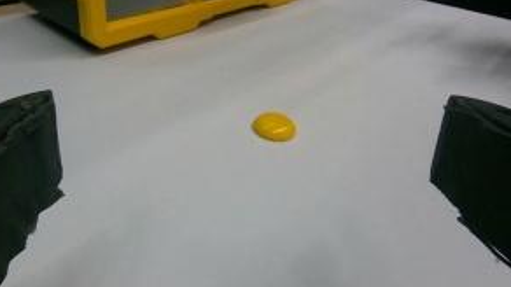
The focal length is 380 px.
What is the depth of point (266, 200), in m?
0.203
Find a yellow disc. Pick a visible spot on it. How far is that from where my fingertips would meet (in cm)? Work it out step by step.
Where the fingertips would meet: pixel (242, 118), depth ≈ 11.4 cm
Yellow disc: pixel (273, 125), depth ≈ 25.6 cm
Forward = object depth − fingertip depth = 25.6 − 11.4 = 14.2 cm
Right of the fingertips ≈ 3.3 cm
Down from the fingertips ≈ 1.4 cm
Total distance = √(forward² + right² + down²) = √(14.2² + 3.3² + 1.4²) = 14.6 cm
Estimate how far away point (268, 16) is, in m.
0.478
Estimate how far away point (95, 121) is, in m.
0.253
